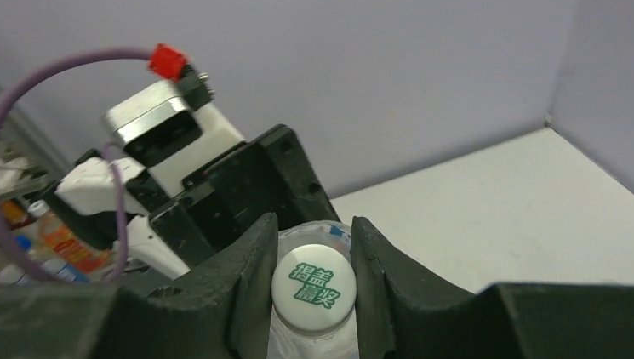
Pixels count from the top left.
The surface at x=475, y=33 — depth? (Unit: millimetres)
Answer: 706 millimetres
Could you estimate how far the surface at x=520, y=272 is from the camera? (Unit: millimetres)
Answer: 662 millimetres
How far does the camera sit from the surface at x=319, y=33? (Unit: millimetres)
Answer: 635 millimetres
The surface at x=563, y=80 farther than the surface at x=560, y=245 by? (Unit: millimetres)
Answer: 133 millimetres
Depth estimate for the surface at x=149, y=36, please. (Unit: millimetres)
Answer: 577 millimetres
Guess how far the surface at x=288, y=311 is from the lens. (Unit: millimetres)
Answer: 118 millimetres
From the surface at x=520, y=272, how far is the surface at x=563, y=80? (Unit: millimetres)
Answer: 460 millimetres
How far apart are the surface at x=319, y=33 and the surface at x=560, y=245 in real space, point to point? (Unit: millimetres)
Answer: 590 millimetres
